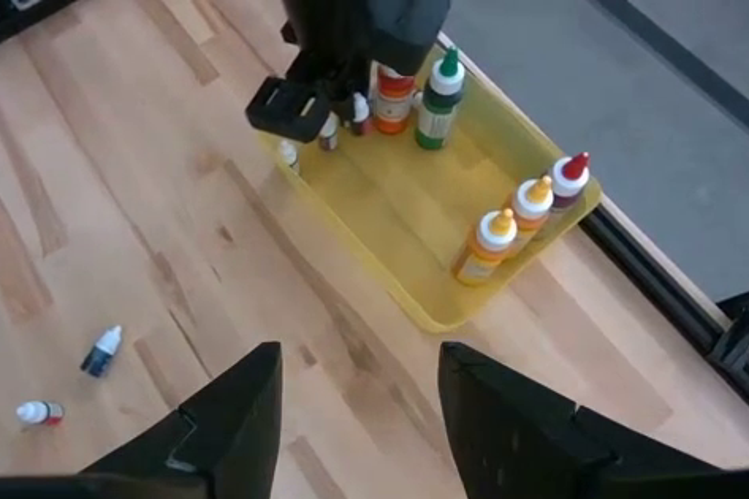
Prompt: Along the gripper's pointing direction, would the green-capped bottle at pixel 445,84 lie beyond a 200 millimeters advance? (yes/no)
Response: Yes

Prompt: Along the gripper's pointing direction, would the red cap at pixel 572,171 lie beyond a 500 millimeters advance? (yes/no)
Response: No

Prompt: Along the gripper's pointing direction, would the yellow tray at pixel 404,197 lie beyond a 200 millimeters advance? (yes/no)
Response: Yes

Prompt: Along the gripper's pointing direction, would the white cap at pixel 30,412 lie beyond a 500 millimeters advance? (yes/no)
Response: No

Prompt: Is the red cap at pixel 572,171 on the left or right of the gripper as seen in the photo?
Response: right

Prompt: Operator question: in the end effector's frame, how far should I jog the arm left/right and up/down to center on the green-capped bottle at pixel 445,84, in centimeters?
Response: right 9.4, up 5.8

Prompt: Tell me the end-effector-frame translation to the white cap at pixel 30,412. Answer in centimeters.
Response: left 24.9, down 19.4, forward 25.9

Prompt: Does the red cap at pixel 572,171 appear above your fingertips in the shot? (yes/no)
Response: Yes

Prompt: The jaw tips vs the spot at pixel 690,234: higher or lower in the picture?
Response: Lower

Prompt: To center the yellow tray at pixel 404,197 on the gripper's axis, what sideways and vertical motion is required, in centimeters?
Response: right 7.0, down 4.5

